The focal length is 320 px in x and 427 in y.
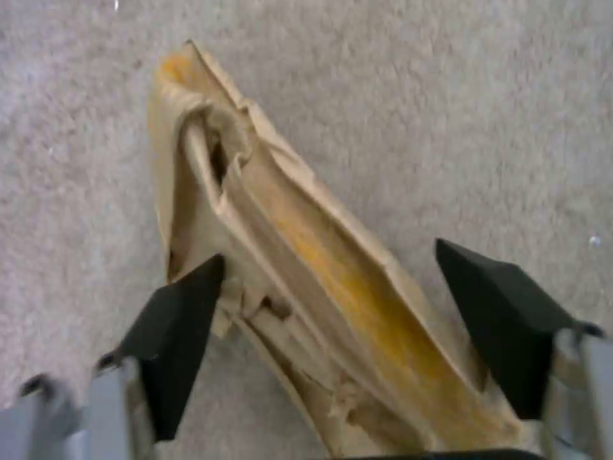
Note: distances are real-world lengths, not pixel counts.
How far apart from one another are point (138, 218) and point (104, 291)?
0.028 m

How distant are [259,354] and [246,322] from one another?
1.7 cm

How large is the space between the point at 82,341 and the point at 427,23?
0.691 feet

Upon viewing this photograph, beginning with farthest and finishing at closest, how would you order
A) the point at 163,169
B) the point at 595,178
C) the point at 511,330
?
the point at 595,178, the point at 163,169, the point at 511,330

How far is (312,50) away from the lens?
168 mm

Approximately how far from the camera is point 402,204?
0.156 m

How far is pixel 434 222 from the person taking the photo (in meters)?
0.156

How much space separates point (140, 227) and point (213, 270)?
52mm

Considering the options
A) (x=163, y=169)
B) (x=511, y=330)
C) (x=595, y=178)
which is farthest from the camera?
(x=595, y=178)

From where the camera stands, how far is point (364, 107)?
16.4 cm

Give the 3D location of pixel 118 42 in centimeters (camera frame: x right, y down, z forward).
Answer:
(-9.8, -7.2, 16.3)

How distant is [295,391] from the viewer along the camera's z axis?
13.2cm

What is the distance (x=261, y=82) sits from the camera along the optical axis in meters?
0.163

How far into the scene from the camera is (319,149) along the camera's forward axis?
6.25 inches

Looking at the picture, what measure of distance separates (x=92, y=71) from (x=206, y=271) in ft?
0.364

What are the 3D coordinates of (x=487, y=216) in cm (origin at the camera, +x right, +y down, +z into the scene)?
(9.1, -0.4, 15.8)

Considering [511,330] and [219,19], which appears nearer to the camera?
[511,330]

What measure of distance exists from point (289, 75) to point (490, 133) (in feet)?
0.355

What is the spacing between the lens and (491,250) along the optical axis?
0.155 metres

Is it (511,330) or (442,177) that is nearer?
(511,330)

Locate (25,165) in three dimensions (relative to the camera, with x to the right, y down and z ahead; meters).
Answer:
(-0.135, -0.022, 0.150)

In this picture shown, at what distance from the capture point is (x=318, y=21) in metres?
0.171
